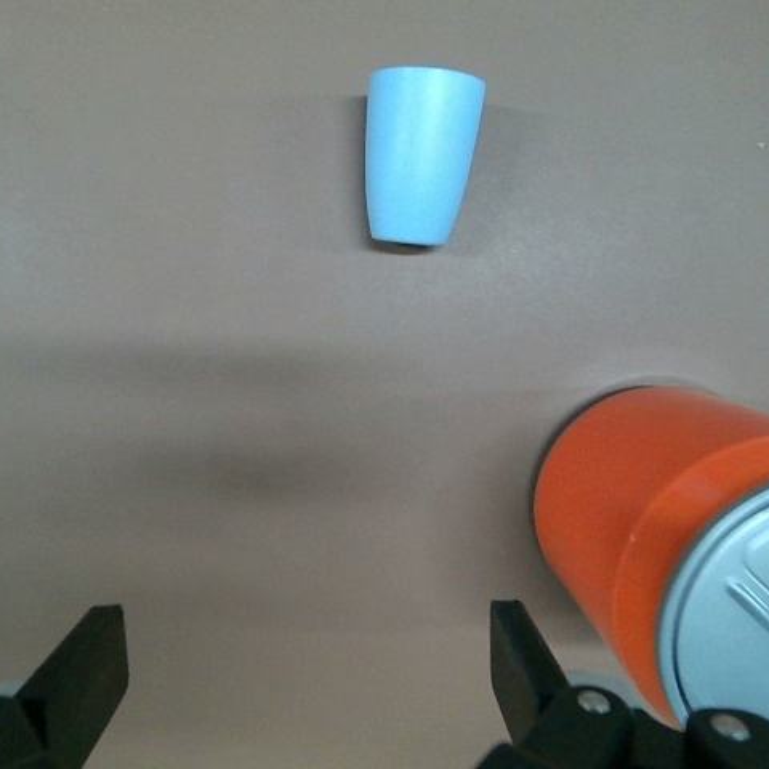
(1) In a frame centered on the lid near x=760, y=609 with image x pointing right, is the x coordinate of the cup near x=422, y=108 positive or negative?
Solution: negative
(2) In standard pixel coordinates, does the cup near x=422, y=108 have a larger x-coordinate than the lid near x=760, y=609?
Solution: no
